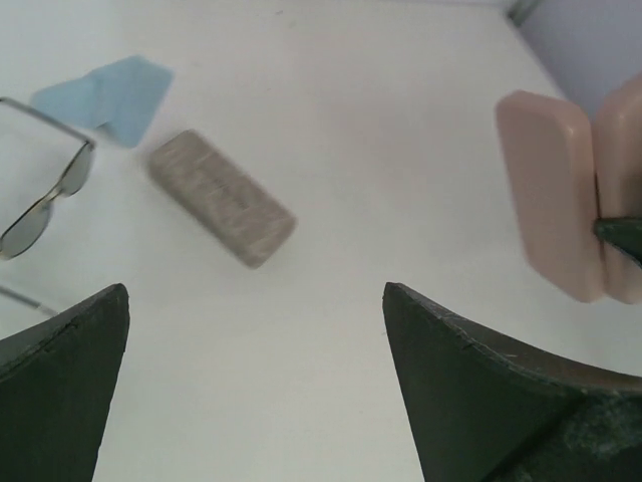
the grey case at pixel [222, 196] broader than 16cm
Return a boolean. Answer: false
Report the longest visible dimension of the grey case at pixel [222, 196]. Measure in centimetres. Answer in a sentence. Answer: The maximum extent of the grey case at pixel [222, 196] is roughly 15.9cm.
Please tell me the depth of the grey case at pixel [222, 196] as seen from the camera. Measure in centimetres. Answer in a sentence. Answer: In camera coordinates, the grey case at pixel [222, 196] has a depth of 44.0cm.
